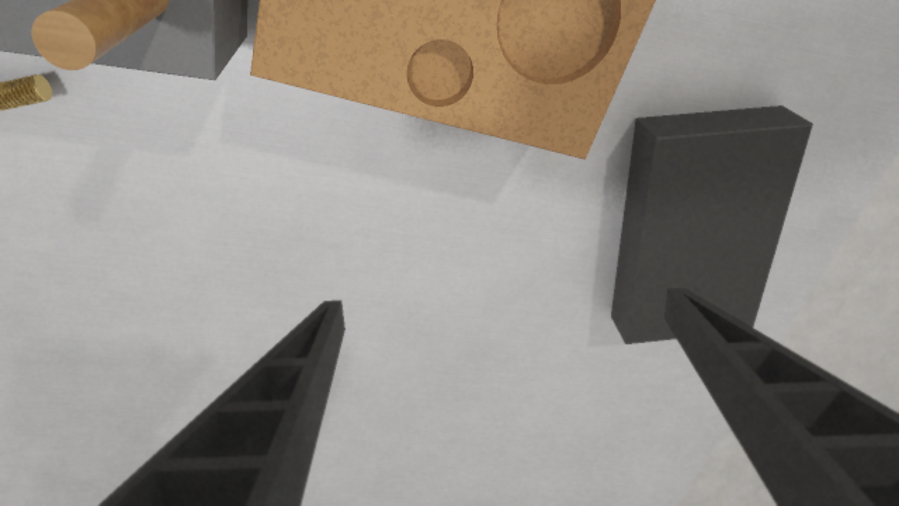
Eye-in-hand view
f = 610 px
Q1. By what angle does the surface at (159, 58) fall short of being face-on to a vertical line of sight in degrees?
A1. Around 0°.

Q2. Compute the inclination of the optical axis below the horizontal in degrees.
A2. Around 57°.

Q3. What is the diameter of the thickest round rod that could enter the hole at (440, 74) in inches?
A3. Around 0.9 inches.

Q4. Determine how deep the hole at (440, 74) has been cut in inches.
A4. Around 0.3 inches.

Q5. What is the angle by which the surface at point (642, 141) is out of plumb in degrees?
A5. Around 0°.

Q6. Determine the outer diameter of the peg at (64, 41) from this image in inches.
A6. Around 0.5 inches.

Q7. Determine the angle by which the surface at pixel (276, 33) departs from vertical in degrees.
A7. Around 90°.

